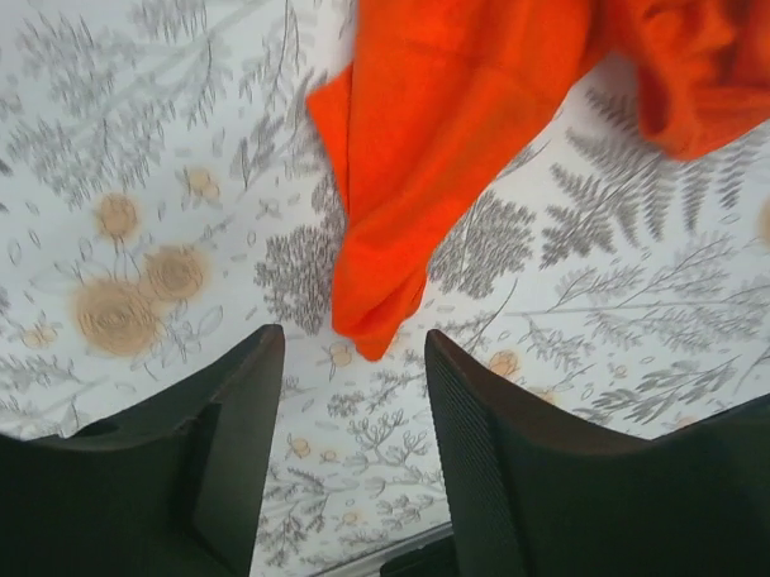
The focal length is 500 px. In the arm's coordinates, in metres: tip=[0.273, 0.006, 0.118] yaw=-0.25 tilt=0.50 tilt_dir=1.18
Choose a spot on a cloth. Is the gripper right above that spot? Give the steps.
Cloth: pixel (470, 57)
Where the gripper would land: (338, 247)
Gap right in the picture ≈ 0.055 m
Gap up in the picture ≈ 0.081 m
Picture right, in the arm's axes = (cos(yaw), sin(yaw)) = (cos(-0.25), sin(-0.25)) = (0.969, -0.247)
Picture up, in the arm's axes = (-sin(yaw), cos(yaw)) = (0.247, 0.969)
Move = gap right * picture right + gap up * picture up = 0.055 * (0.969, -0.247) + 0.081 * (0.247, 0.969) = (0.073, 0.065) m
Goal = tip + move = (0.273, 0.006) + (0.073, 0.065) = (0.346, 0.071) m
Distance to move = sqrt(0.073^2 + 0.065^2) = 0.098 m
Lined up (within 0.02 m)? 0.098 >= 0.02, so no
